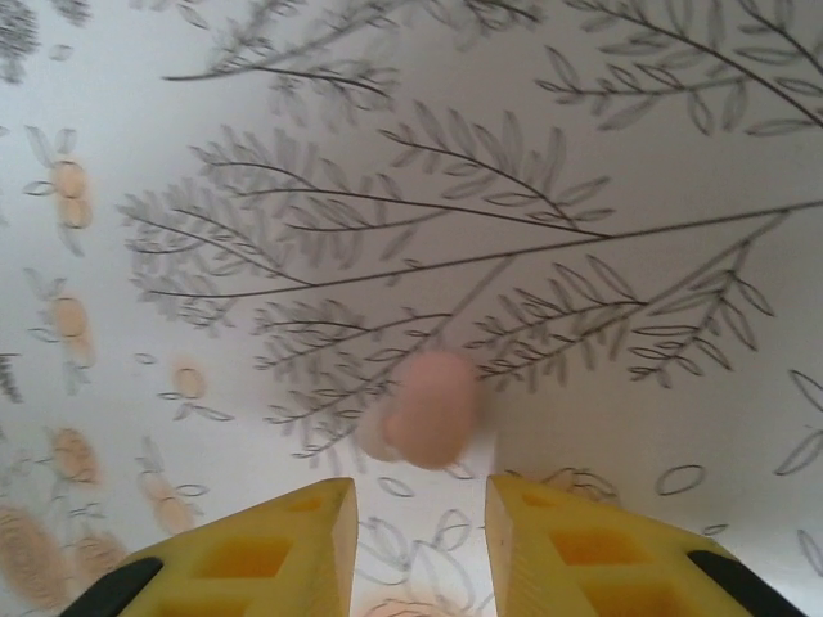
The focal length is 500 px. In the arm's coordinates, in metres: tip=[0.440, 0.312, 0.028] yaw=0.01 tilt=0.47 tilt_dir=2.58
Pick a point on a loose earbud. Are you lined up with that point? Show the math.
Loose earbud: pixel (431, 408)
Going straight down, the gripper lands at: (439, 475)
Error right in the image ≈ -0.001 m
Error up in the image ≈ 0.016 m
Image right, in the arm's axes = (cos(yaw), sin(yaw)) = (cos(0.01), sin(0.01)) = (1.000, 0.010)
Image up, in the arm's axes = (-sin(yaw), cos(yaw)) = (-0.010, 1.000)
Move = error right * image right + error up * image up = -0.001 * (1.000, 0.010) + 0.016 * (-0.010, 1.000) = (-0.001, 0.016) m
New position = tip + move = (0.440, 0.312) + (-0.001, 0.016) = (0.439, 0.328) m
Length of the move = sqrt((-0.001)^2 + 0.016^2) = 0.016 m
Lined up (within 0.02 m)? 0.016 < 0.02, so yes
